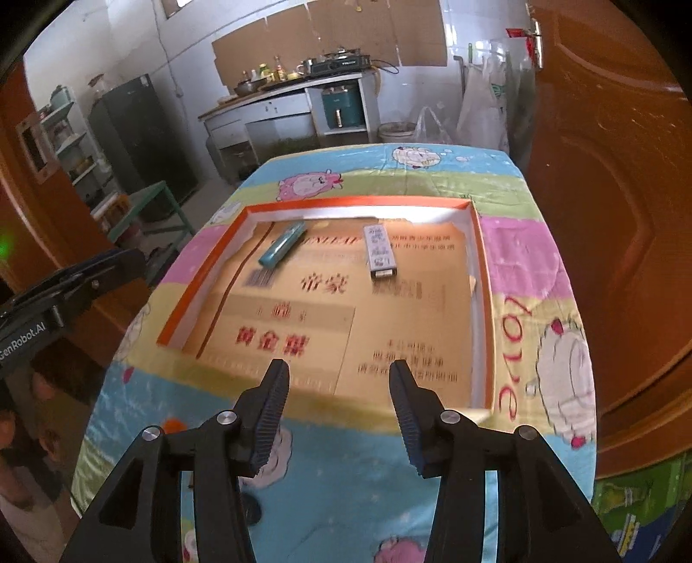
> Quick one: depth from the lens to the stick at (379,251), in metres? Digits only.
0.259
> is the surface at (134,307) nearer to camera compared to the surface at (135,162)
yes
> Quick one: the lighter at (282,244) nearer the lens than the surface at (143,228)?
yes
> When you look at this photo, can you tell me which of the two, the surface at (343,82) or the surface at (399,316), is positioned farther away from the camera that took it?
surface at (343,82)
